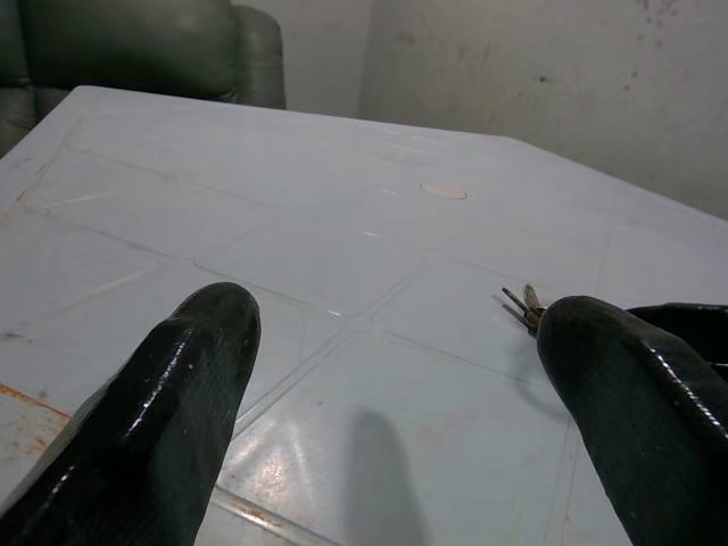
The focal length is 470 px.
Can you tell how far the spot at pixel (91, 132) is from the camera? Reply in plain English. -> The spot at pixel (91, 132) has a depth from the camera of 46.5 centimetres.
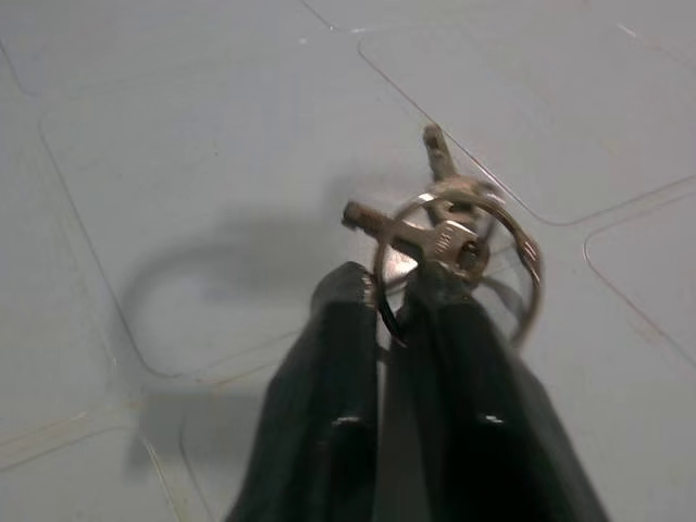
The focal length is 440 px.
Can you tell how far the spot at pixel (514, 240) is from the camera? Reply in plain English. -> The spot at pixel (514, 240) has a depth from the camera of 14.4 centimetres.
